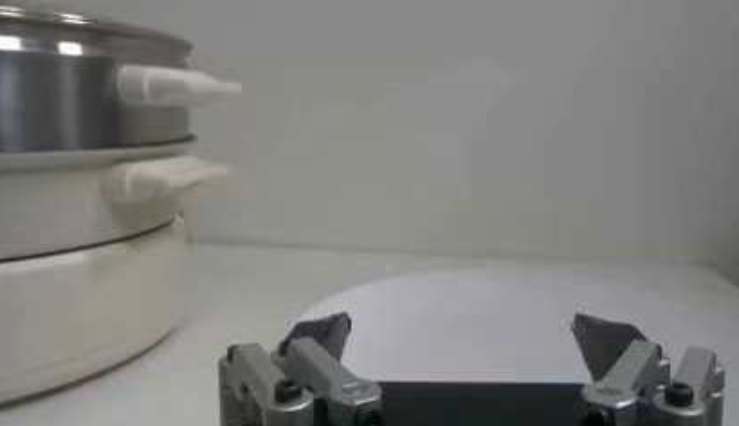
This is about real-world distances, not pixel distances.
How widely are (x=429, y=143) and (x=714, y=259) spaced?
0.375m

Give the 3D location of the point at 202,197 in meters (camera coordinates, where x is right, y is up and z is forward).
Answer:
(-0.205, 0.020, 0.761)

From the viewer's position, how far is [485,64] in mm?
673

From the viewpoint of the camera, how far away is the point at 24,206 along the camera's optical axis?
1.135 ft

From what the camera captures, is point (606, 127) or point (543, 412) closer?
point (543, 412)

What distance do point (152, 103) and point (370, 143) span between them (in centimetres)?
36.4

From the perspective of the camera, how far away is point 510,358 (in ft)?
1.405

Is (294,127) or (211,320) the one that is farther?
(294,127)

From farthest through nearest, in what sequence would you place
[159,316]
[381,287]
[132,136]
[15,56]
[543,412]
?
1. [381,287]
2. [159,316]
3. [132,136]
4. [15,56]
5. [543,412]

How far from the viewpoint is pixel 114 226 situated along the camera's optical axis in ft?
1.280

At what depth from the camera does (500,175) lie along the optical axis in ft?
2.289

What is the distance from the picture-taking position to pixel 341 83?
70.5 cm

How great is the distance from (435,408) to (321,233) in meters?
0.596

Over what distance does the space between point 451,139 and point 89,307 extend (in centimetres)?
44.0

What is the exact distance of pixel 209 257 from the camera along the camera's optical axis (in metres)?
0.703

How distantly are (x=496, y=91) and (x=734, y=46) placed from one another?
0.278m

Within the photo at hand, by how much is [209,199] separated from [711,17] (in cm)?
63.5

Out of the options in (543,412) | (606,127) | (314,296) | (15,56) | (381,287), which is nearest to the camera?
(543,412)

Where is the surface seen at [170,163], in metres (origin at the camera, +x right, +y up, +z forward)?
(-0.131, 0.033, 0.407)

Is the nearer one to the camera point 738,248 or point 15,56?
point 15,56

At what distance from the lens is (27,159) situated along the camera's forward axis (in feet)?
1.104

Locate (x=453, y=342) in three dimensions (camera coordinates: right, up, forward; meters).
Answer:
(0.065, -0.098, 0.451)

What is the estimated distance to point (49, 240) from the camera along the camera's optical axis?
0.360 m
